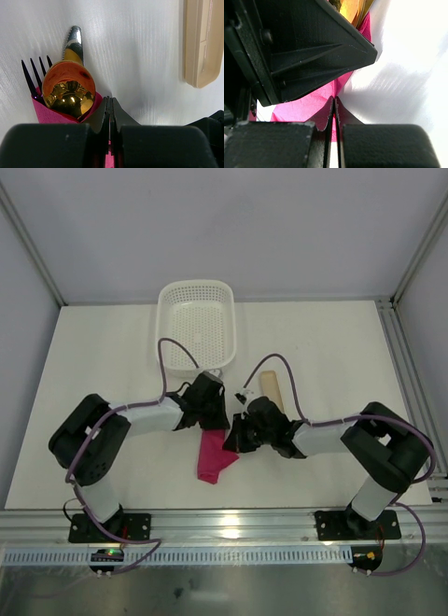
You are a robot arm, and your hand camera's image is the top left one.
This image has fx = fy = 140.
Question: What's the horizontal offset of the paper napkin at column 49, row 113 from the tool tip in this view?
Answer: left: 2.0 inches

